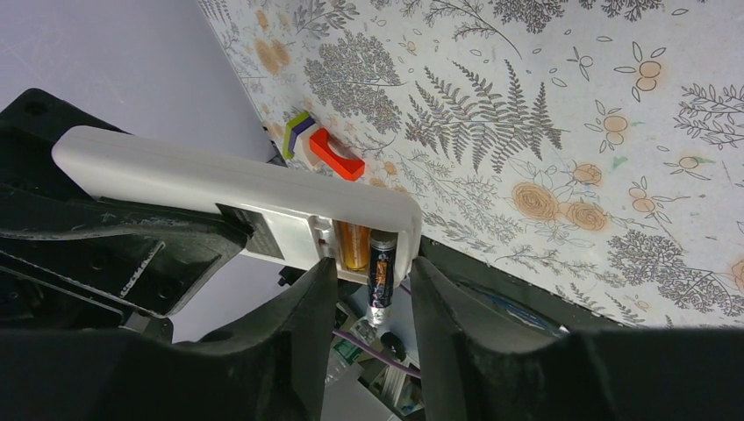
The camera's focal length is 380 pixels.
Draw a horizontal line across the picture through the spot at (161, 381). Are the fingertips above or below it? The fingertips appear above the spot at (161, 381) in the picture.
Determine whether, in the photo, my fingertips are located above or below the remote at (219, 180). In the photo, the fingertips are below the remote at (219, 180).
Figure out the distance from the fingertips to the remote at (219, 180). Close to 6.4 cm.
